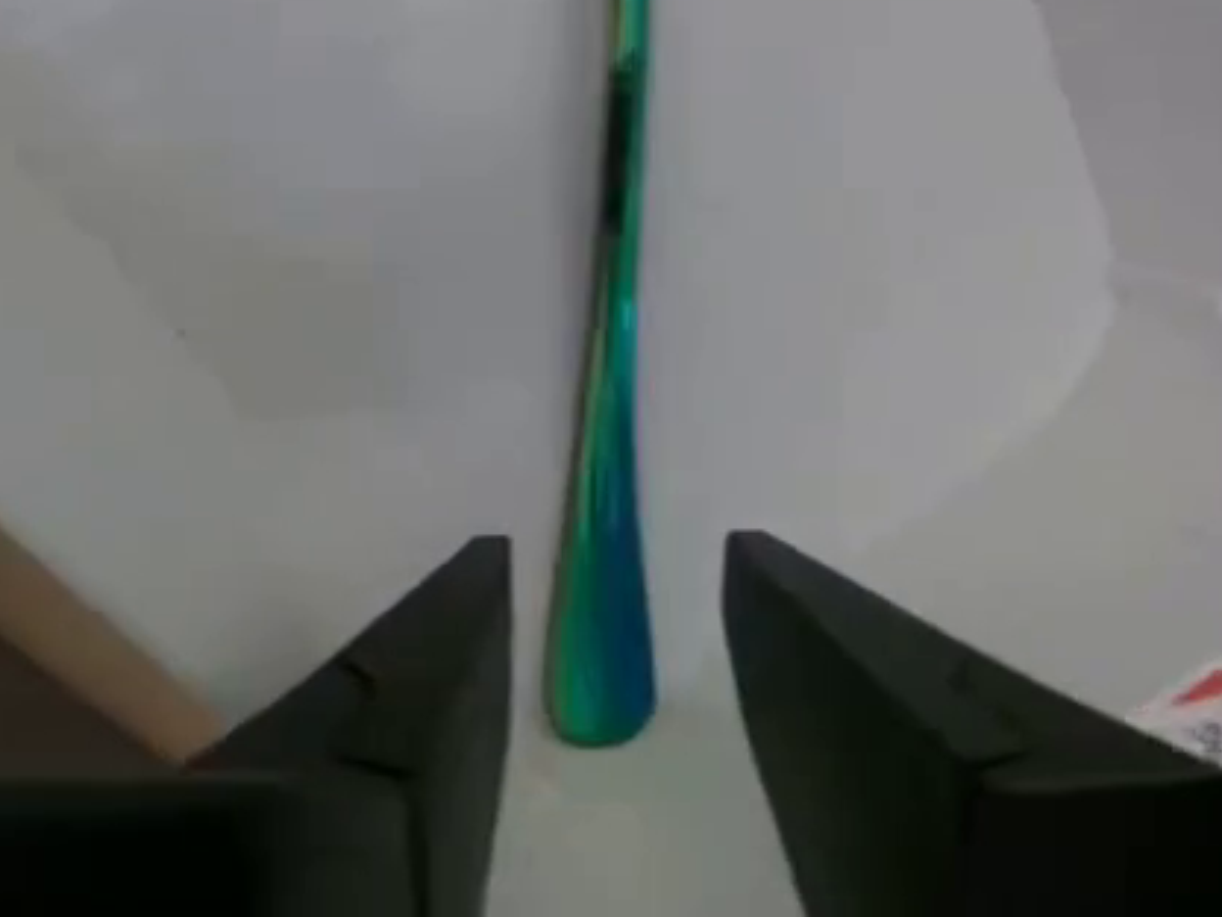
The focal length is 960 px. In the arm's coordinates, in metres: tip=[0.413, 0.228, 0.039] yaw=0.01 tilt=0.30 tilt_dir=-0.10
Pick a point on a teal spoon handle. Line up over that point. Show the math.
Teal spoon handle: at (603, 451)
Spot straight below the gripper: (522, 444)
Gap right in the picture ≈ 0.012 m
Gap up in the picture ≈ -0.002 m
Picture right, in the arm's axes = (cos(yaw), sin(yaw)) = (cos(0.01), sin(0.01)) = (1.000, 0.010)
Picture up, in the arm's axes = (-sin(yaw), cos(yaw)) = (-0.010, 1.000)
Move = gap right × picture right + gap up × picture up = 0.012 × (1.000, 0.010) + (-0.002) × (-0.010, 1.000) = (0.012, -0.002) m
Target = tip + move = (0.413, 0.228) + (0.012, -0.002) = (0.425, 0.226) m
Distance to move = √(0.012² + (-0.002)²) = 0.012 m
Lined up already (within 0.02 m)? 0.012 < 0.02, so yes
